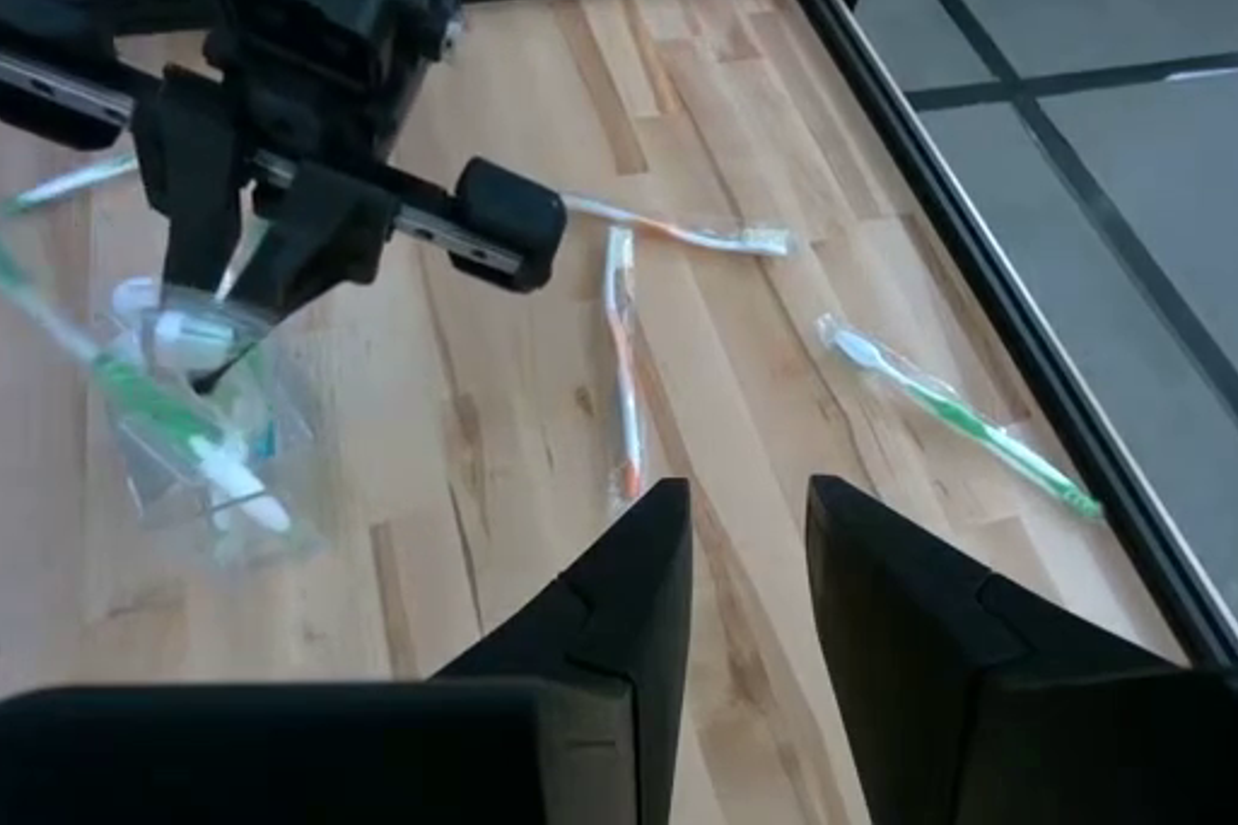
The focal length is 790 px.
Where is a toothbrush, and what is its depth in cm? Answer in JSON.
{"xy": [937, 399], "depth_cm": 47.5}
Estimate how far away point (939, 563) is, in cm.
8.0
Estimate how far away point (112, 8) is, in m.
0.542
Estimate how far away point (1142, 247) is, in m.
1.770
